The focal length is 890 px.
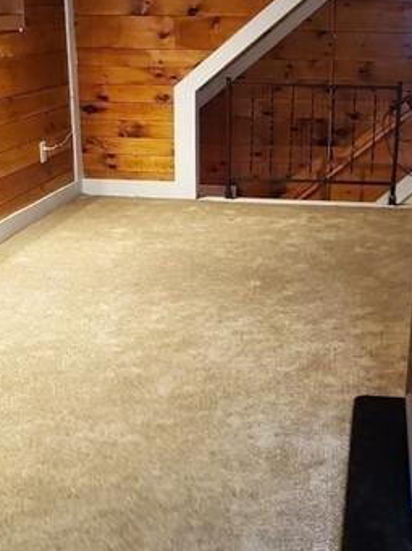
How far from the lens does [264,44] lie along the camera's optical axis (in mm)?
6795

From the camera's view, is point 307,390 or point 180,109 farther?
point 180,109

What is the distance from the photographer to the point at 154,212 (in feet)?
19.0

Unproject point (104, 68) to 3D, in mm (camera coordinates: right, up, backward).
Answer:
(-667, 1357, -6129)

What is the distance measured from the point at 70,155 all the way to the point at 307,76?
82.3 inches

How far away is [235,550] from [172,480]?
1.27ft

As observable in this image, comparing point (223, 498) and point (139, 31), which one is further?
point (139, 31)

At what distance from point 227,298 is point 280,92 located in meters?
3.64

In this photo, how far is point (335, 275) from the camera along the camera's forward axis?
14.2ft

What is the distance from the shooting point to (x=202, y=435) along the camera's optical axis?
267 centimetres

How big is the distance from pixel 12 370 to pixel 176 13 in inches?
134

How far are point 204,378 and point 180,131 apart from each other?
3.30 metres

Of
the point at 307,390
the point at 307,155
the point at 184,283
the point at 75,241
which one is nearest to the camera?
the point at 307,390

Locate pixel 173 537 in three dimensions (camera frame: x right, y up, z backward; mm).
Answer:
(-81, -643, -2142)

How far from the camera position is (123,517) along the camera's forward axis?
7.33ft

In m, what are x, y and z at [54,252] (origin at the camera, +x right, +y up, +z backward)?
(-0.80, 0.11, -4.82)

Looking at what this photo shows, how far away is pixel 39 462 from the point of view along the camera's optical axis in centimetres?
254

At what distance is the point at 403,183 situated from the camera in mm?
6792

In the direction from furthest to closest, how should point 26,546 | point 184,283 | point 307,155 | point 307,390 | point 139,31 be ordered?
point 307,155 > point 139,31 > point 184,283 > point 307,390 > point 26,546

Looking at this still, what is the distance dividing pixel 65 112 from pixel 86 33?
1.81ft

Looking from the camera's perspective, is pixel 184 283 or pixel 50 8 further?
pixel 50 8

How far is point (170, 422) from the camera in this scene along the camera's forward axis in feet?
9.07

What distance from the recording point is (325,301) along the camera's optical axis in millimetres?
3921
